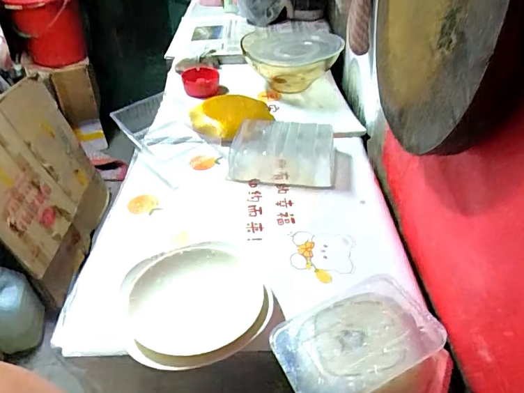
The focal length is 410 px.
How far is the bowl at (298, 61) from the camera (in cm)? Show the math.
Edge pixels: (240, 45), (344, 46)
Physical size ~ 27.5 cm
Size in the image = sqrt((344 - 240)**2 + (46 - 45)**2) = 104 px
Depth = focal length * physical size / size in the image = 410 * 27.5 / 104 = 108.4 cm
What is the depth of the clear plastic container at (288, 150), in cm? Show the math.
Edge pixels: (229, 149), (335, 157)
Physical size ~ 21.5 cm
Size in the image = sqrt((335 - 229)**2 + (157 - 149)**2) = 106 px
Depth = focal length * physical size / size in the image = 410 * 21.5 / 106 = 83.2 cm
